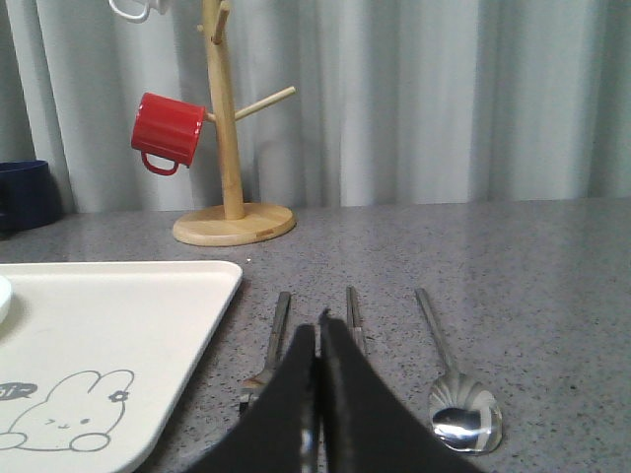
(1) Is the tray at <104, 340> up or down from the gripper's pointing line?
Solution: In the gripper's own frame, pointing straight at the tray at <104, 340> requires the gripper to move down.
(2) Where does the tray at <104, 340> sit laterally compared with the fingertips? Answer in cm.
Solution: 15.6 cm left or so.
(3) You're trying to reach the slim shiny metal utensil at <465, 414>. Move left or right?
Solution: Right, judging by the image.
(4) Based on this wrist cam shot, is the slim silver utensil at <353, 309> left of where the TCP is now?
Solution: no
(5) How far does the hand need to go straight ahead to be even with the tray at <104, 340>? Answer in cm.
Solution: 20.4 cm more.
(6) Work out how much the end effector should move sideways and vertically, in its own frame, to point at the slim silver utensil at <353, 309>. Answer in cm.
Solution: The in-plane displacement from the gripper axis to the slim silver utensil at <353, 309> amounts to 2.8 cm right and 12.6 cm down.
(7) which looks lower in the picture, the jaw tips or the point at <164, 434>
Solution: The point at <164, 434> is lower in the picture.
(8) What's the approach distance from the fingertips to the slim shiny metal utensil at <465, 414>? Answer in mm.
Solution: I'd say 106 mm.
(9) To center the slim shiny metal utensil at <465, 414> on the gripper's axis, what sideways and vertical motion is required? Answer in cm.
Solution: Move the gripper 7.6 cm right and 11.0 cm down.
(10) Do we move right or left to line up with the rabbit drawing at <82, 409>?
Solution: The answer is left.
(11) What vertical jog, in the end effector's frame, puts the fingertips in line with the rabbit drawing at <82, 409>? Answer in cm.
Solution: The up/down move of the end effector in its own frame that lines it up with the rabbit drawing at <82, 409> is 12.7 cm down.
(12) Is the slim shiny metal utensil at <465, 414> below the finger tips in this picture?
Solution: Yes.
